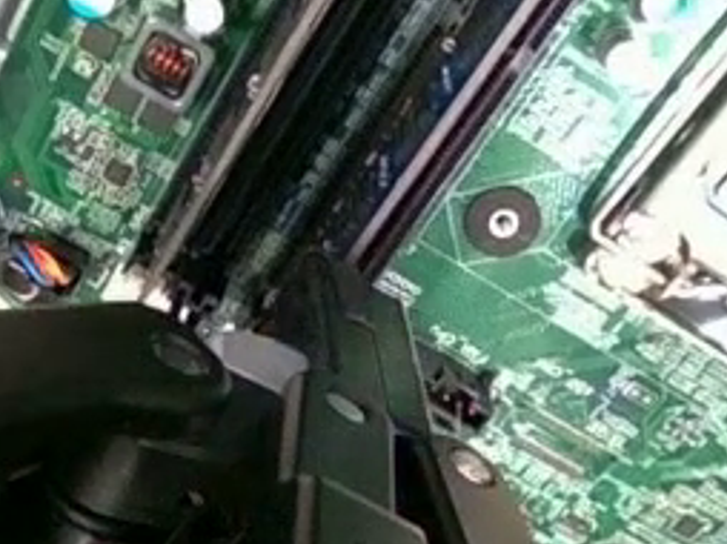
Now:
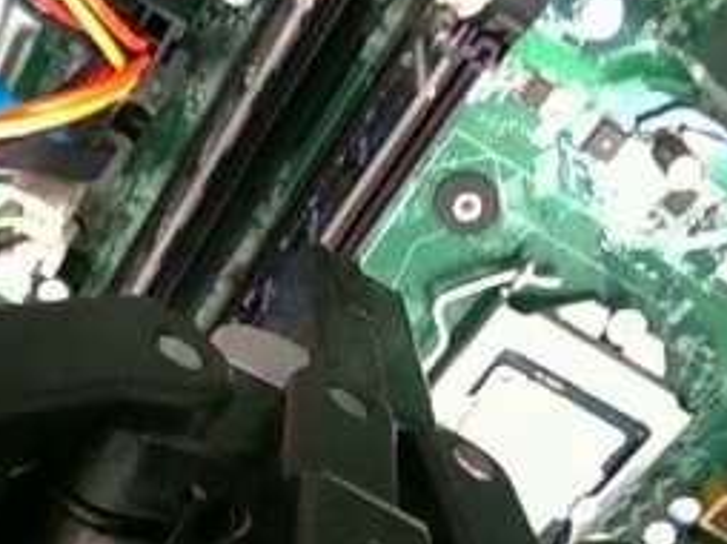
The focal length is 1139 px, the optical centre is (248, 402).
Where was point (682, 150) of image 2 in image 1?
out of view
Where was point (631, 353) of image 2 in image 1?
out of view
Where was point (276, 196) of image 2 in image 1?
out of view
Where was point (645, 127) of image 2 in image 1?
out of view
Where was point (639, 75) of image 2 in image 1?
out of view
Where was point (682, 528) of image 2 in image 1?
out of view
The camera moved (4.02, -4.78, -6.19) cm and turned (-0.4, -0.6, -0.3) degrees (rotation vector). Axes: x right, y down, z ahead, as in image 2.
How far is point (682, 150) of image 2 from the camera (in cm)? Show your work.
Same point in image 1: out of view, so can't triangulate
Depth ≈ 19.5 cm
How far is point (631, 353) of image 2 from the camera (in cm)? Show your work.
Same point in image 1: out of view, so can't triangulate
Depth ≈ 21.5 cm
